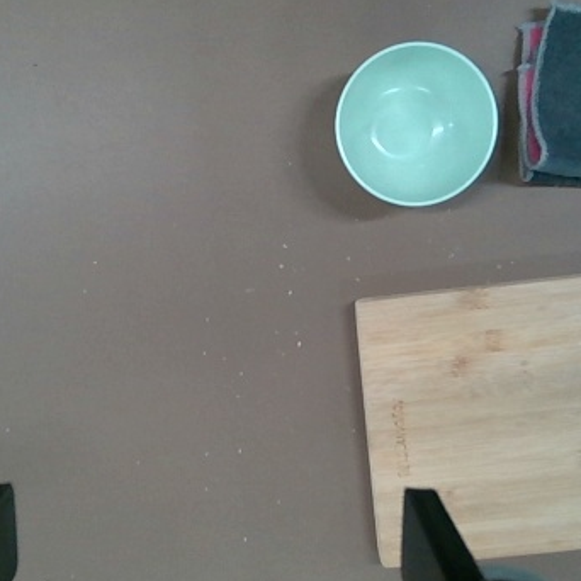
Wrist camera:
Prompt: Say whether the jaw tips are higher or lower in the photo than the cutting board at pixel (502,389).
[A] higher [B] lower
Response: B

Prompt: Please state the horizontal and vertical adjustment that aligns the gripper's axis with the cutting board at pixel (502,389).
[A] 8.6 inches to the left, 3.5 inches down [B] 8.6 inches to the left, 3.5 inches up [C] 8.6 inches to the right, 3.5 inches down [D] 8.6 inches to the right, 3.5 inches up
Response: C

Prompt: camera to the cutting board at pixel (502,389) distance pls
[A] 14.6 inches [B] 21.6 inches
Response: B

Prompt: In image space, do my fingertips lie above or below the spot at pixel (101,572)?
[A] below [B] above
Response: B

